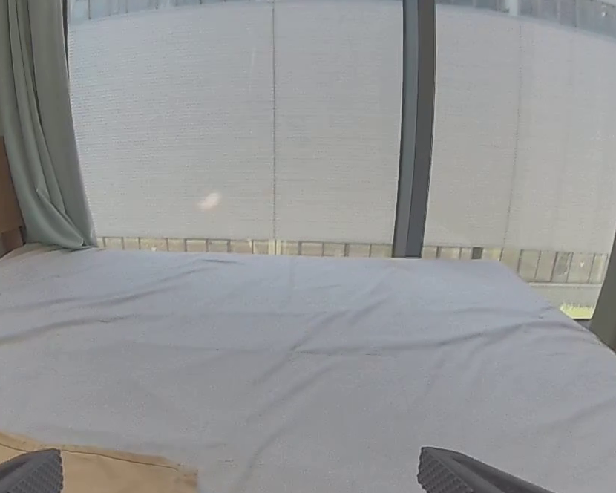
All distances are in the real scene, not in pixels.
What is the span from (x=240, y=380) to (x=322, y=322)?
0.30m

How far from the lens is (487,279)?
126.6 cm

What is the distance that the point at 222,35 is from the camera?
4.389ft

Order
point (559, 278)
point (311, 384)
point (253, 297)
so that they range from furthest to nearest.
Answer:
point (559, 278)
point (253, 297)
point (311, 384)

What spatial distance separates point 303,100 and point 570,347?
1183 millimetres

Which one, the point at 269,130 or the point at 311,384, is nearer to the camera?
the point at 311,384

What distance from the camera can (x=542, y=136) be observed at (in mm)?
1393

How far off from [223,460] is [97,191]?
4.380 feet

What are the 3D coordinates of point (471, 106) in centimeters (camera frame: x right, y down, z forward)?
(61.8, -51.3, 136.1)

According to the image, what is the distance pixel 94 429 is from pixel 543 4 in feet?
6.32

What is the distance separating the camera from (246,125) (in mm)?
1439

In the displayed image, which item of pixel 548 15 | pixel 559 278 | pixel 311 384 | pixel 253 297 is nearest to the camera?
pixel 311 384

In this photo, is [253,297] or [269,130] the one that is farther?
[269,130]

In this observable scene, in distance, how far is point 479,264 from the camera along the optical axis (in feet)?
4.64

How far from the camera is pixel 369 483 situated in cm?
46.5

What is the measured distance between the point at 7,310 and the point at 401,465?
0.99m

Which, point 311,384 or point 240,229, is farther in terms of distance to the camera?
point 240,229

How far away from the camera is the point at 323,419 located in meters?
0.59

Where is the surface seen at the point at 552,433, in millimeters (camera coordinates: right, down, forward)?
(419, 300, 556)

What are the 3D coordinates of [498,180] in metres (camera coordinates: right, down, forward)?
(0.741, -0.255, 1.433)

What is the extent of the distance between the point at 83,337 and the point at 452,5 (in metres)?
1.60

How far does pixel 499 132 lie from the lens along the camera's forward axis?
54.67 inches

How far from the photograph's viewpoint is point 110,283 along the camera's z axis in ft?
3.46
